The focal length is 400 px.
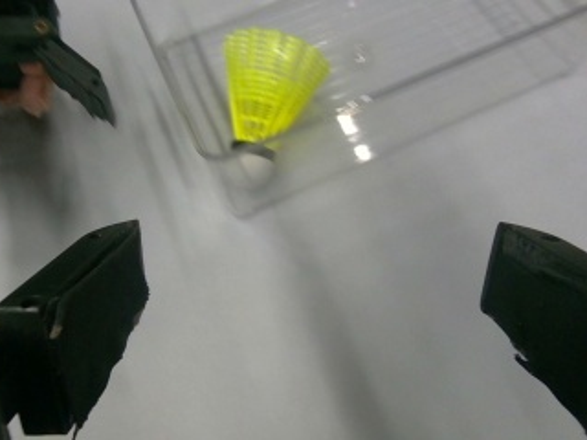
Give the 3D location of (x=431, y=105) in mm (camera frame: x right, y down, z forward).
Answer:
(91, -76, 267)

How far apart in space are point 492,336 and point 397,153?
0.12 meters

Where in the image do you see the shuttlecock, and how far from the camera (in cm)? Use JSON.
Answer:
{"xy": [274, 77], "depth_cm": 22.2}

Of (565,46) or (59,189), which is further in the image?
(565,46)

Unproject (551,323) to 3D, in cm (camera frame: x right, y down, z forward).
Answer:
(4.7, 1.9, 7.4)

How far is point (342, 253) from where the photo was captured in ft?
0.77

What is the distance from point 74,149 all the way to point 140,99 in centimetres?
5.6

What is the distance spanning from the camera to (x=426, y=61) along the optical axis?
28.0 centimetres

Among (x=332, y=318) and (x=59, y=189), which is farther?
(x=59, y=189)

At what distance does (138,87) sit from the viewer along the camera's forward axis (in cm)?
27.7

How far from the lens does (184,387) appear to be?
0.21 metres

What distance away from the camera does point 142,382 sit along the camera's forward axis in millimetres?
211

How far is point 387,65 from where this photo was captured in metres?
0.28

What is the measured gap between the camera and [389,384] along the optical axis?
210 mm

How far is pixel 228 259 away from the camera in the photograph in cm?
23.4

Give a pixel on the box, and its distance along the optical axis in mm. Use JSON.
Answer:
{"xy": [435, 74], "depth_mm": 184}

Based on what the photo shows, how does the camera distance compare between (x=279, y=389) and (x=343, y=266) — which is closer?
(x=279, y=389)

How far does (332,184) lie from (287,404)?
5.06 inches

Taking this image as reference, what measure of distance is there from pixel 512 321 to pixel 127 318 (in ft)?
0.26
